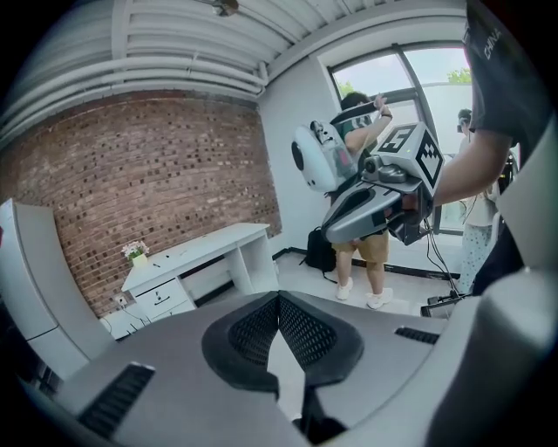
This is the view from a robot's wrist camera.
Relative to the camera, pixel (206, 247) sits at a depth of 96 cm.
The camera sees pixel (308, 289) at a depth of 134 cm.
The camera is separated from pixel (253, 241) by 140 cm.
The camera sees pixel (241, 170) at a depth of 167 cm.
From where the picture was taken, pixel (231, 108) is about 145 cm away.
